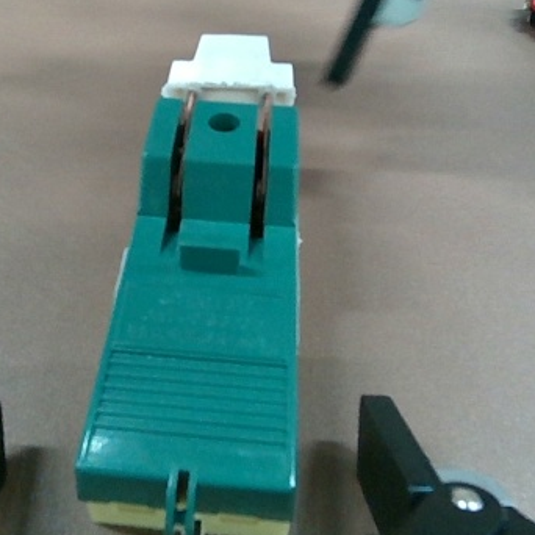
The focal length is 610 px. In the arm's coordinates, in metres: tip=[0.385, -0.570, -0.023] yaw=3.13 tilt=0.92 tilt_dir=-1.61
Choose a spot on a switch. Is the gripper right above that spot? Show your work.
Switch: at (202, 321)
Spot straight below the gripper: (178, 429)
Error right in the picture ≈ 0.006 m
Error up in the picture ≈ 0.004 m
Picture right, in the arm's axes = (cos(yaw), sin(yaw)) = (cos(3.13), sin(3.13)) = (-1.000, 0.012)
Picture up, in the arm's axes = (-sin(yaw), cos(yaw)) = (-0.012, -1.000)
Move = error right × picture right + error up × picture up = 0.006 × (-1.000, 0.012) + 0.004 × (-0.012, -1.000) = (-0.006, -0.004) m
Target = tip + move = (0.385, -0.570) + (-0.006, -0.004) = (0.379, -0.574) m
Distance to move = √((-0.006)² + (-0.004)²) = 0.007 m
Lined up (within 0.02 m)? 0.007 < 0.02, so yes
